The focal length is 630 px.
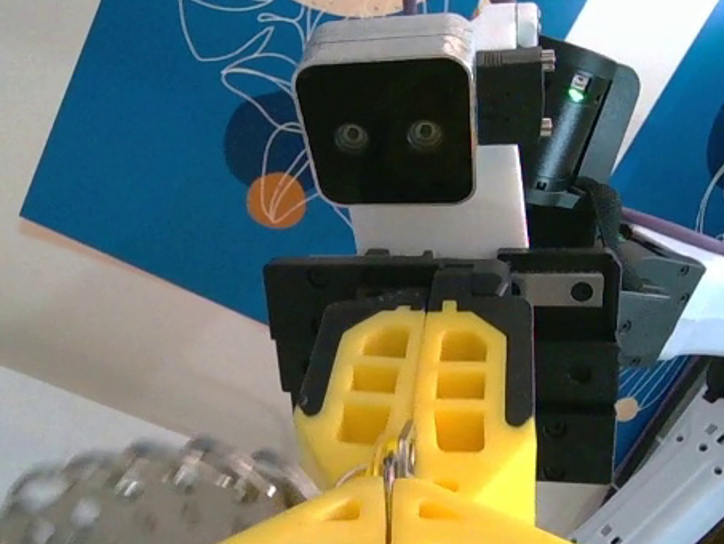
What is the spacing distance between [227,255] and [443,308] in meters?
0.551

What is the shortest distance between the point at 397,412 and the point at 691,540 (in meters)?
0.402

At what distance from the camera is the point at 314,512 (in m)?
0.079

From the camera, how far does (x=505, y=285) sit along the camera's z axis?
159 mm

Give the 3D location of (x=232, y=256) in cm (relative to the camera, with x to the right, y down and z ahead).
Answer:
(-13.9, -1.6, 68.0)

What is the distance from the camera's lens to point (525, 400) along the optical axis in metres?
0.128

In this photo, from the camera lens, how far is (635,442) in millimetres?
795

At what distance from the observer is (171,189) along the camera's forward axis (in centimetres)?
65.4

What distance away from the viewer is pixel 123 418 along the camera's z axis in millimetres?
647

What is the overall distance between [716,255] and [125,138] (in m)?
0.538

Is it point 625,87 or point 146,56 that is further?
point 146,56

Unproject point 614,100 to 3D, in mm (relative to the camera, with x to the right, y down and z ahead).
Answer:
(97, -66, 238)

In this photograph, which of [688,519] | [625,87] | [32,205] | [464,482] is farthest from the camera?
[32,205]

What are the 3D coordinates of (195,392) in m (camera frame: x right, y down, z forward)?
(-0.191, 0.139, 0.726)

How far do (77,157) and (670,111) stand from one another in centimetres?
62.1

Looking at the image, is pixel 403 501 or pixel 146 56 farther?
pixel 146 56

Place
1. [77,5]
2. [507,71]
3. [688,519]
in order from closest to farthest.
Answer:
1. [507,71]
2. [688,519]
3. [77,5]

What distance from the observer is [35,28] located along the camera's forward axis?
598mm

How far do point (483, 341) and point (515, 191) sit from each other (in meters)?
0.051

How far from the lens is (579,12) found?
62.7 cm

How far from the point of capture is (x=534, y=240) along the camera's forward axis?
0.894 ft

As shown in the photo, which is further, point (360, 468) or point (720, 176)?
point (720, 176)

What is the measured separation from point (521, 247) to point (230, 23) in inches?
20.17
